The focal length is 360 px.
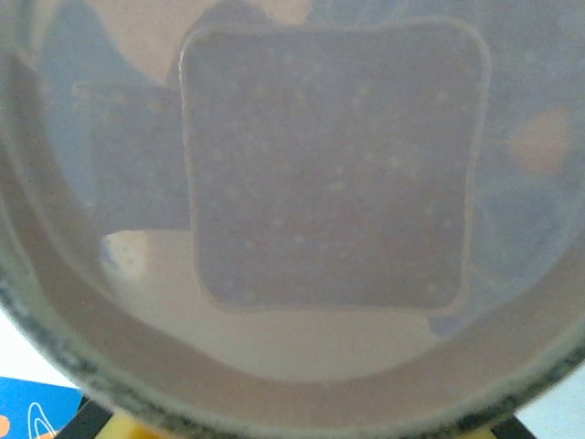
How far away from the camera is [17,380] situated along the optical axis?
584 mm

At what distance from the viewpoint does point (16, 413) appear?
57.9 centimetres
